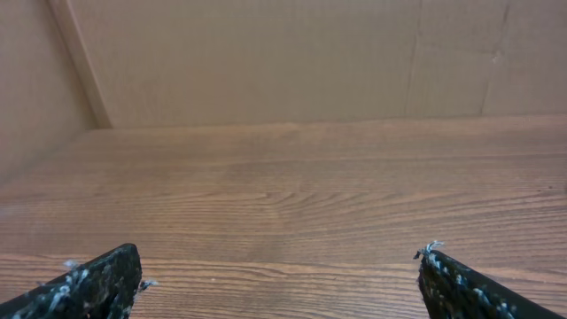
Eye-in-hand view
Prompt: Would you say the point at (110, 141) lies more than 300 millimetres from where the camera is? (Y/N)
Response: Y

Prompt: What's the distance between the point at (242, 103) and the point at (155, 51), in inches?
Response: 8 inches

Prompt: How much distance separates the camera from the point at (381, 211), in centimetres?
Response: 36 centimetres

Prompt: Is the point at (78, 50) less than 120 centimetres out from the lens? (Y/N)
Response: Y

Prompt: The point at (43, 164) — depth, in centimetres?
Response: 56 centimetres

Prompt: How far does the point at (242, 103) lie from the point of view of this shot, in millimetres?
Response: 622 millimetres

